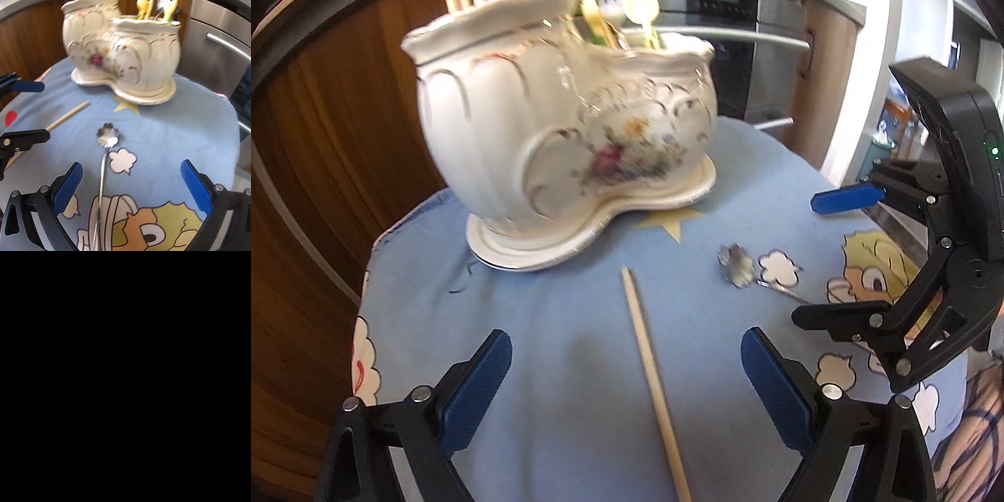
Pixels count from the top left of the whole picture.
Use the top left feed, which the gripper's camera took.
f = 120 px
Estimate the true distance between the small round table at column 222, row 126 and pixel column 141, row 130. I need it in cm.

13.2 cm

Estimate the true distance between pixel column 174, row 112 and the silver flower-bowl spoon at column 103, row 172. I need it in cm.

12.4 cm

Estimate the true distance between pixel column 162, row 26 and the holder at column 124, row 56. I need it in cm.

5.0 cm

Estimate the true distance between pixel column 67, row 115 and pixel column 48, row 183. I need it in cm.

9.7 cm

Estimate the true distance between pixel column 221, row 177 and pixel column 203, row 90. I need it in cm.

15.9 cm

